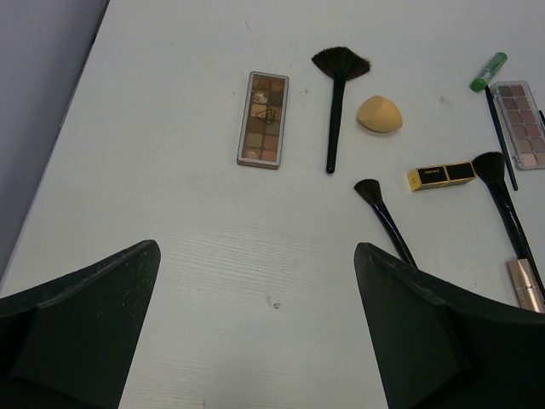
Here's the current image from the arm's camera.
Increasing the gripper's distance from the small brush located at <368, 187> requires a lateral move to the left.
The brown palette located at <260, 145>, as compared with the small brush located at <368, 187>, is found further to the left in the image.
